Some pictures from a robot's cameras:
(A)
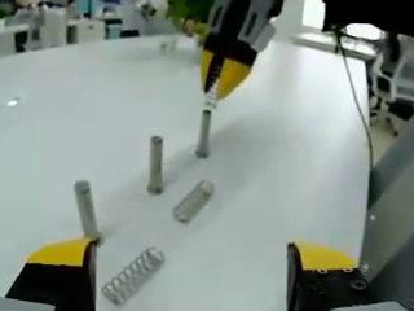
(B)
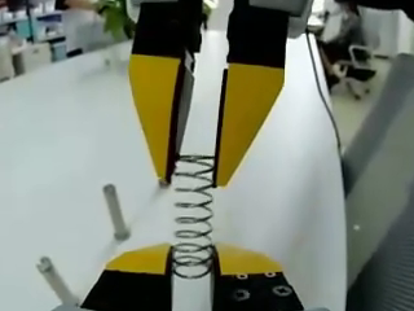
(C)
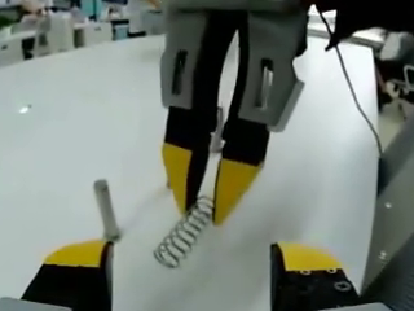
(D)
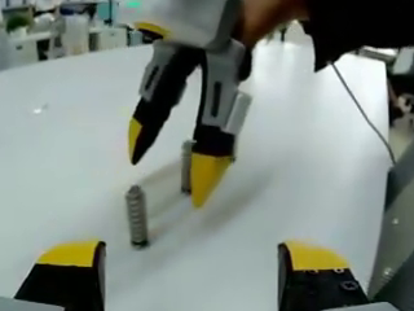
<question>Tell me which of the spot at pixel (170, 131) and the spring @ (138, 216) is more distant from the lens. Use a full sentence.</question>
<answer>Of the spot at pixel (170, 131) and the spring @ (138, 216), the one sitting further away is the spot at pixel (170, 131).</answer>
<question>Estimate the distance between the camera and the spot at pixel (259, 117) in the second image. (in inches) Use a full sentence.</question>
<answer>The estimated depth of the spot at pixel (259, 117) in the second image from the camera is 3.8 in.</answer>
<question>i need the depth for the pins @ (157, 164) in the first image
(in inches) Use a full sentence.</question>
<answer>The pins @ (157, 164) in the first image lies at roughly 10.1 in from the camera.</answer>
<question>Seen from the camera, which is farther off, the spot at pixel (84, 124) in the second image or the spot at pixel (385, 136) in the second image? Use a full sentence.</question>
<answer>Depth comparison of the spot at pixel (84, 124) in the second image and the spot at pixel (385, 136) in the second image: the farther is the spot at pixel (84, 124) in the second image.</answer>
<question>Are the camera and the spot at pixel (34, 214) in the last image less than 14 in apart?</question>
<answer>Yep</answer>
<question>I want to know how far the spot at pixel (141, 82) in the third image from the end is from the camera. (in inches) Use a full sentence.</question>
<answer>The spot at pixel (141, 82) in the third image from the end is at a depth of 3.9 in.</answer>
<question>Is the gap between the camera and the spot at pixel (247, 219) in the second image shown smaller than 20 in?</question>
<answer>Yep</answer>
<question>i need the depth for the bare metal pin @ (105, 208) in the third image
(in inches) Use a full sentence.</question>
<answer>By my estimate, the bare metal pin @ (105, 208) in the third image is 7.7 in from the camera.</answer>
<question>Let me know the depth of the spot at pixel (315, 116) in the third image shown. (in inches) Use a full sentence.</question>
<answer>From the lens, the spot at pixel (315, 116) in the third image shown is about 18.4 in away.</answer>
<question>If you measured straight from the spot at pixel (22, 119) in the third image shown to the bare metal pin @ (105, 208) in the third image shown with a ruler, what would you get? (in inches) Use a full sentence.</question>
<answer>In the real scene, the spot at pixel (22, 119) in the third image shown and the bare metal pin @ (105, 208) in the third image shown are separated by 13.9 in, point to point.</answer>
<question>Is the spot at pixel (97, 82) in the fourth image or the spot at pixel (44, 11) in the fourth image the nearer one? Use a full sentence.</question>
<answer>Checking the spot at pixel (97, 82) in the fourth image against the spot at pixel (44, 11) in the fourth image, the one with less depth is the spot at pixel (97, 82) in the fourth image.</answer>
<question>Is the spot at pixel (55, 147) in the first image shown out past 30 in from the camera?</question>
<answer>Nope</answer>
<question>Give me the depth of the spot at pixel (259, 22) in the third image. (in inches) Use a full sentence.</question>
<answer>The picture puts the spot at pixel (259, 22) in the third image at a depth of 5.1 in.</answer>
